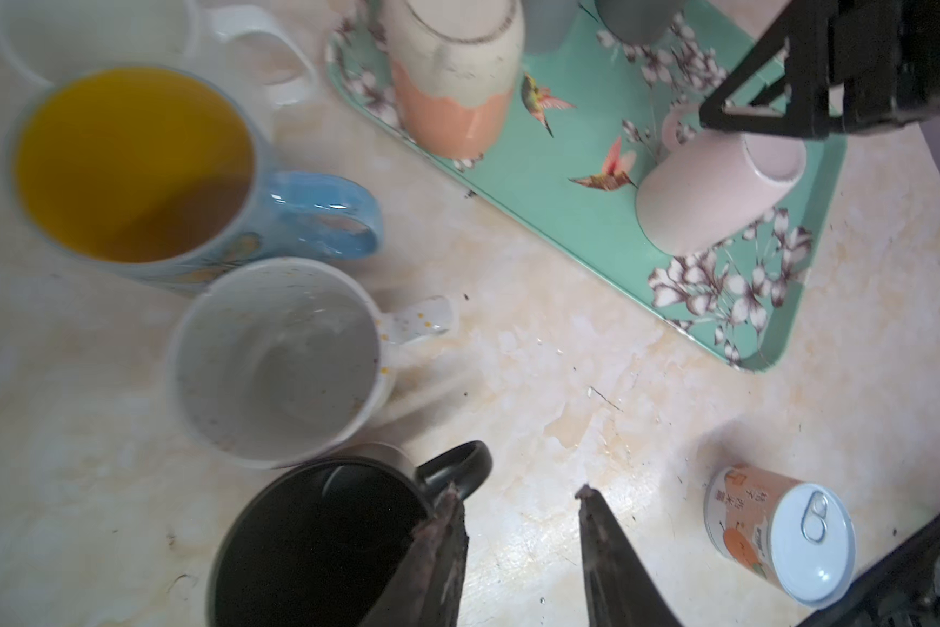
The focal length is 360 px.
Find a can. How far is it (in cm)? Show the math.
Location: (780, 526)
Opposite edges: (755, 573), (811, 483)
Span in the image = sqrt((811 - 755)**2 + (573 - 483)**2) = 106 px
Actual span ~ 7.3 cm
Distance = focal length * actual span / span in the image = 360 * 7.3 / 106 = 24.8 cm
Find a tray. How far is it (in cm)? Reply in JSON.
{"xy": [726, 294], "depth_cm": 33.6}
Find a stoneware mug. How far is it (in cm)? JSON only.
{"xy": [344, 501], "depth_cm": 23.8}
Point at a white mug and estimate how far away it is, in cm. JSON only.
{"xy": [282, 345], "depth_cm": 24.6}
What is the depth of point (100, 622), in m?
0.206
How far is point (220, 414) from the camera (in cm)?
16.9
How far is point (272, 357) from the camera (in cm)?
24.3
